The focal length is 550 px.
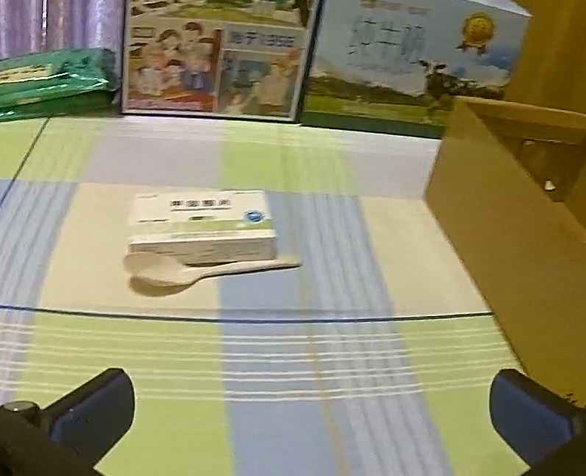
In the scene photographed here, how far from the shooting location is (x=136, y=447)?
12.53 inches

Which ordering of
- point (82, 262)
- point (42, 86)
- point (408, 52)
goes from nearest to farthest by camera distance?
1. point (82, 262)
2. point (42, 86)
3. point (408, 52)

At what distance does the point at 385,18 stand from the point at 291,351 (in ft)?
1.33

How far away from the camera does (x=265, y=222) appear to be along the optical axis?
466mm

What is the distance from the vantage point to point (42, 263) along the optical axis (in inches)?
16.78

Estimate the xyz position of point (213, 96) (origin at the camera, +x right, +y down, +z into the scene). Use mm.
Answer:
(-95, -168, 637)

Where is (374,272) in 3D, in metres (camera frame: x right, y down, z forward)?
(0.073, 0.031, 0.490)

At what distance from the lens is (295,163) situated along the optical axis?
0.61m

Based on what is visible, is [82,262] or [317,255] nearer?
[82,262]

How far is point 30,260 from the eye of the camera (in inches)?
16.80

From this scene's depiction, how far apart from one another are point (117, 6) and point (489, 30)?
3.620ft

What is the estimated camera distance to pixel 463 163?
510 millimetres

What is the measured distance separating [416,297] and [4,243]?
1.199 feet

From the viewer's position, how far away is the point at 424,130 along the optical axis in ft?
2.31

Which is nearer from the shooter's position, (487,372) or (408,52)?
(487,372)

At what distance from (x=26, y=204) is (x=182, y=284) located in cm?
18.2

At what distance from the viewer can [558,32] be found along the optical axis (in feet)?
2.58

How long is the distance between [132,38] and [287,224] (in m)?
0.28

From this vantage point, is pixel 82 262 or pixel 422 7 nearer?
pixel 82 262

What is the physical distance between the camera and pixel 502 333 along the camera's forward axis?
1.486 feet

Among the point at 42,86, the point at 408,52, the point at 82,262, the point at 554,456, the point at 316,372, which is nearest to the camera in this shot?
the point at 554,456

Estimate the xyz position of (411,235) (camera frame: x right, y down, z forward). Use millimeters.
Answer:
(118, -3, 543)

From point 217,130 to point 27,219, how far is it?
25.5 cm
